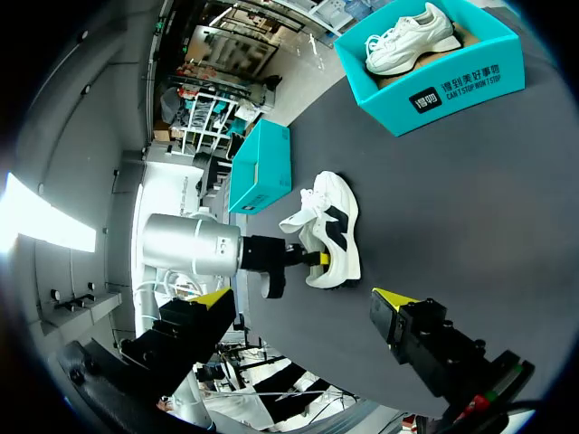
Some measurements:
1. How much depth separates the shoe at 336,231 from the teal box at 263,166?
About 21.8 cm.
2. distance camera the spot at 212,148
About 426.1 cm.
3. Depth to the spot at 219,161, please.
About 372.2 cm.
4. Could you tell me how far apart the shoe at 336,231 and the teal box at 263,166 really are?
About 37.1 cm.
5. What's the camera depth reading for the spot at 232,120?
About 355.9 cm.
